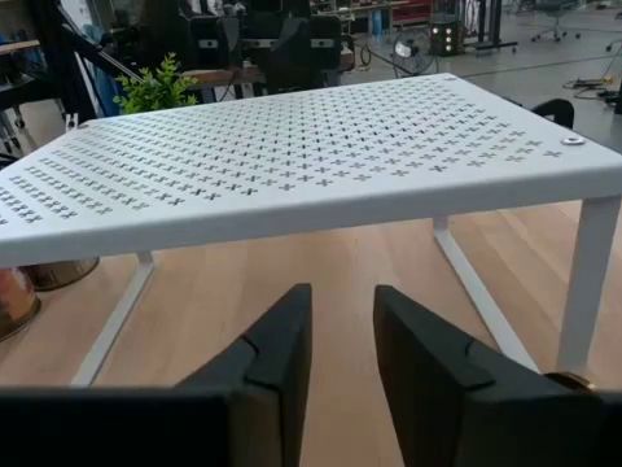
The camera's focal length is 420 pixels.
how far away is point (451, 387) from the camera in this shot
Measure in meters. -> 0.06 m
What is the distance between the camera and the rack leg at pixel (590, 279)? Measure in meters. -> 0.19 m
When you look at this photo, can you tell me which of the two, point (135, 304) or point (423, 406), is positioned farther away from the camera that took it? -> point (135, 304)
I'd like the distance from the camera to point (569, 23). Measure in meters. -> 4.86 m
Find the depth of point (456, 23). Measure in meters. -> 4.53 m
